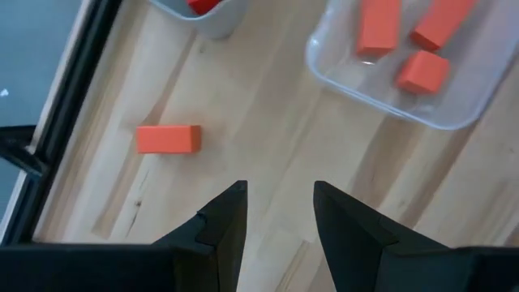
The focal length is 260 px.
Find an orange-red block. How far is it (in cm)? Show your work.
Pixel: (168, 139)
Opposite edges: (135, 139), (200, 139)
Apparent span = 200 - 135 = 65 px
True span ≈ 6.8 cm
Distance from the camera = focal length · true span / apparent span = 260 · 6.8 / 65 = 27.2 cm
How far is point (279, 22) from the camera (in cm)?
27.7
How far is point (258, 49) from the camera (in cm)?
28.3
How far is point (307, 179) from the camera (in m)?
0.29
